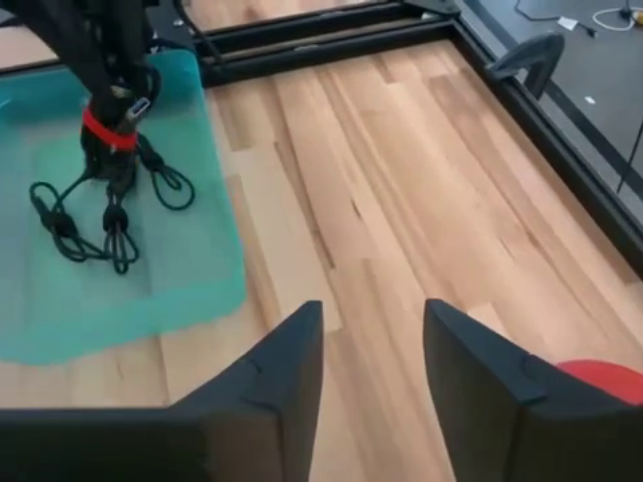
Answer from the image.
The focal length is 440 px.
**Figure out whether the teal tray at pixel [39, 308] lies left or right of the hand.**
left

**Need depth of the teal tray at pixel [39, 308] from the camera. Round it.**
~13 inches

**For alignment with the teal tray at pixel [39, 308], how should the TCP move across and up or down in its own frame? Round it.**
left by 9 inches / down by 4 inches

